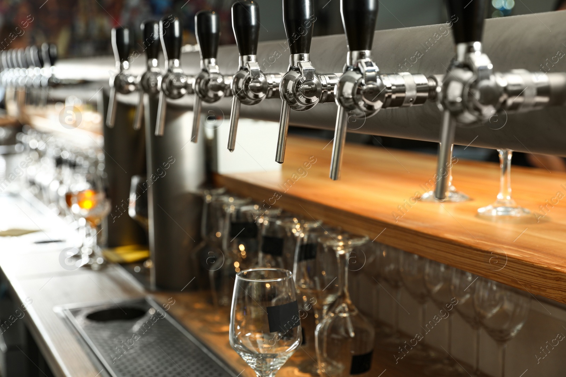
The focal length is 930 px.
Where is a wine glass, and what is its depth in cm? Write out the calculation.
Pixel: (419, 295)
Opposite edges: (411, 254), (423, 363)
Size in the image = √((423 - 411)² + (363 - 254)²) = 110 px
Actual size ≈ 16.3 cm
Distance = focal length × actual size / size in the image = 930 × 16.3 / 110 = 137.8 cm
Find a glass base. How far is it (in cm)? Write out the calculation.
Pixel: (503, 210)
Opposite edges: (478, 209), (530, 211)
Size in the image = √((530 - 478)² + (211 - 209)²) = 52 px
Actual size ≈ 7.1 cm
Distance = focal length × actual size / size in the image = 930 × 7.1 / 52 = 127.0 cm
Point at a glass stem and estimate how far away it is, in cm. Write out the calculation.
Pixel: (505, 175)
Opposite edges: (505, 149), (505, 200)
Size in the image = 200 - 149 = 51 px
Actual size ≈ 7.1 cm
Distance = focal length × actual size / size in the image = 930 × 7.1 / 51 = 129.5 cm
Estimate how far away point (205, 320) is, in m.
1.67
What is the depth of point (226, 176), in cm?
177.8
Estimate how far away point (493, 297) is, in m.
1.20
